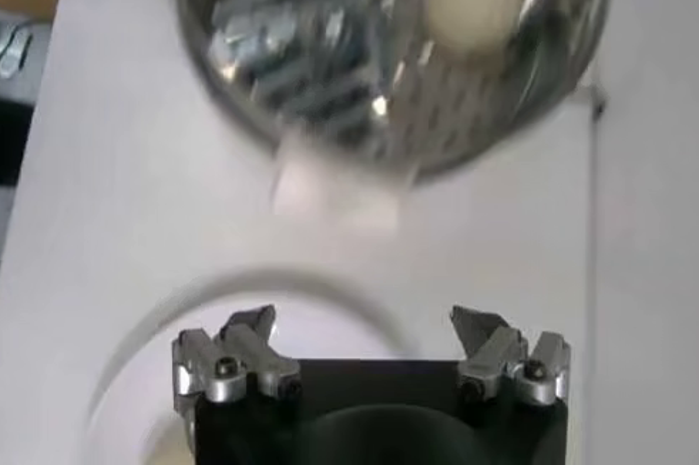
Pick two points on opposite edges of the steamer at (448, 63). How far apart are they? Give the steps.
Real span ~ 25.5 cm
Endpoints: (197, 63), (588, 63)
Span in the image = 588 - 197 = 391 px
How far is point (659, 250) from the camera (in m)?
0.527
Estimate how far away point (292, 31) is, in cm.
34.6
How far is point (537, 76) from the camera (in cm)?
32.3
